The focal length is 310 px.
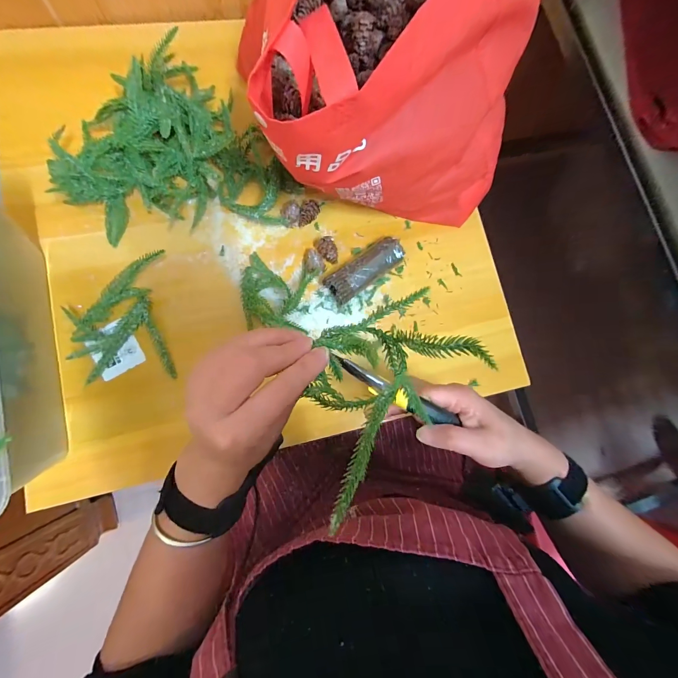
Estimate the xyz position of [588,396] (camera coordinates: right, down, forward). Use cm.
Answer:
(79.7, 18.3, 100.3)

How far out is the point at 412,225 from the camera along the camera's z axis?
1.429ft

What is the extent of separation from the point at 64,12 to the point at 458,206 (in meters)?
0.583

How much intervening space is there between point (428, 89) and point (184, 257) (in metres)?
0.315

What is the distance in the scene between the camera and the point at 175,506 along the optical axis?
0.746ft

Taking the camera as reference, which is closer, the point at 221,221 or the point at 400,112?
the point at 400,112

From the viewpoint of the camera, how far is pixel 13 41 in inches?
16.20

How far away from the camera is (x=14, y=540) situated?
1.689ft

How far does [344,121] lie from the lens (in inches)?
9.01

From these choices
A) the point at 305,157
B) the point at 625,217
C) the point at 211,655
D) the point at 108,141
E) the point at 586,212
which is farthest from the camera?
the point at 586,212

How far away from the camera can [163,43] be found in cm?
34.8

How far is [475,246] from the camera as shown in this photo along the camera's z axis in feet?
1.446

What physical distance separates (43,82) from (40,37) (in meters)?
0.067

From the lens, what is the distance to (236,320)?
386 mm

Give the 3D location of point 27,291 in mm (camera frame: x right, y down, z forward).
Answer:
(-323, -50, 327)

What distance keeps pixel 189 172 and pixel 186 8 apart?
0.901 ft

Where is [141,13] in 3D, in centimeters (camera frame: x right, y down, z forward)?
(-27.4, -45.2, 43.5)

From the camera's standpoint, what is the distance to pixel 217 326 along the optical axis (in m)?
0.384

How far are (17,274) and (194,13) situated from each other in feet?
1.450

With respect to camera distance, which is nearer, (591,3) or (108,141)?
(108,141)

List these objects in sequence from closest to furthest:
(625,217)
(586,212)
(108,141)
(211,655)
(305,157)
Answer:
(211,655) → (305,157) → (108,141) → (625,217) → (586,212)

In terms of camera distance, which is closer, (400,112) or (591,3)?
(400,112)

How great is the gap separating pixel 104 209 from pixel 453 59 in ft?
1.353
